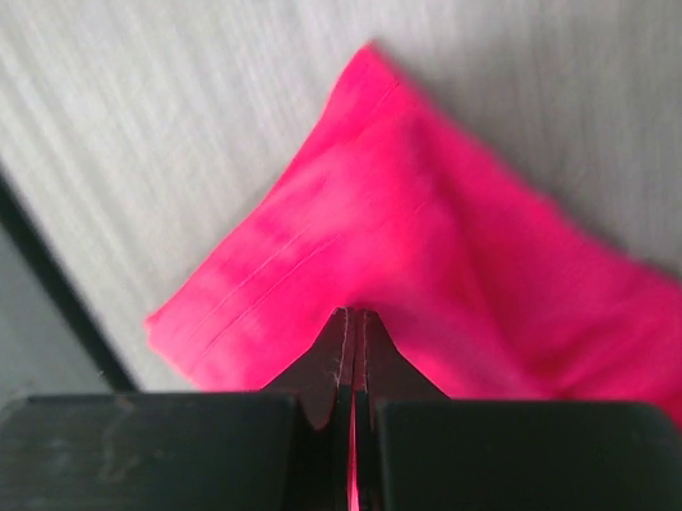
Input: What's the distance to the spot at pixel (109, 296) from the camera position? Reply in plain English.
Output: The range from the camera to the spot at pixel (109, 296) is 20.3 cm.
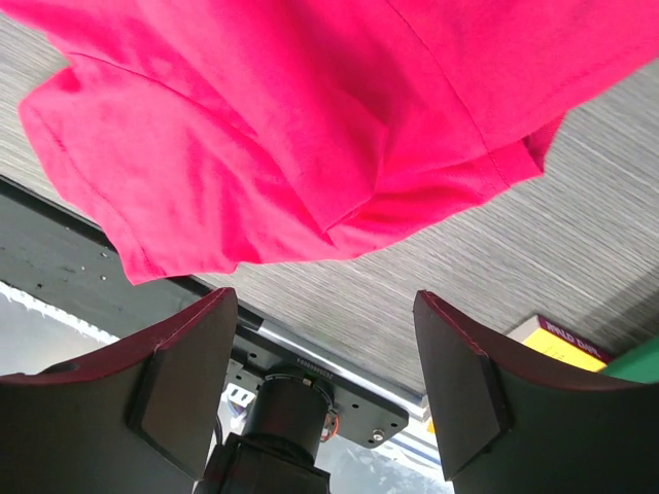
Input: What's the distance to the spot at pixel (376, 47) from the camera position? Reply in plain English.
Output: The range from the camera to the spot at pixel (376, 47) is 18.1 cm.
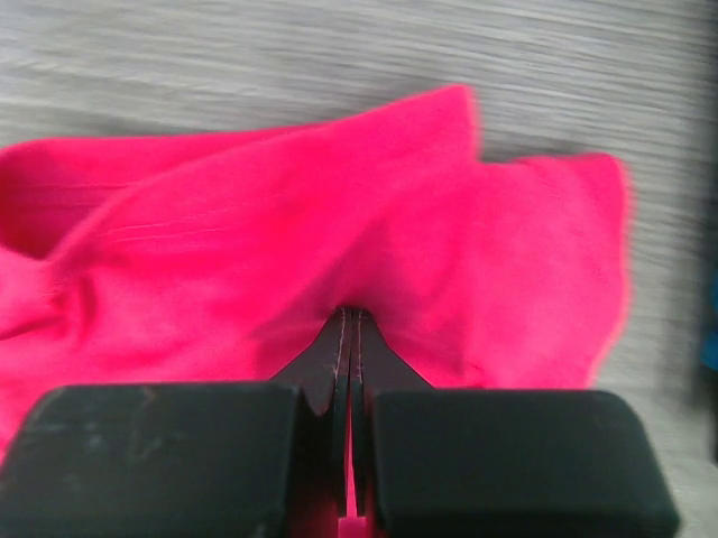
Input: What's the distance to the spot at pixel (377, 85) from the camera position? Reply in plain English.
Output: The range from the camera to the spot at pixel (377, 85) is 14.3 cm.
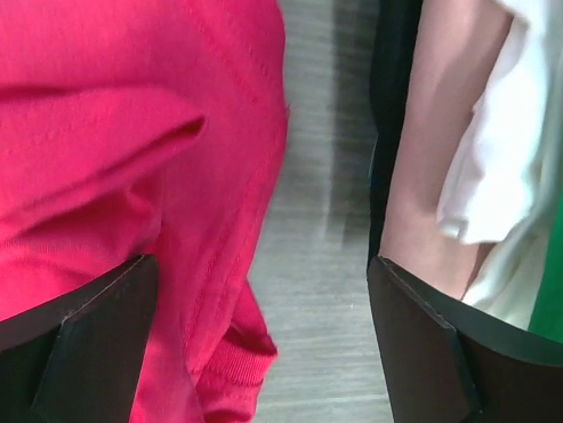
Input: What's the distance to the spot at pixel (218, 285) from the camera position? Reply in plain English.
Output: The range from the camera to the spot at pixel (218, 285) is 16.5 cm.
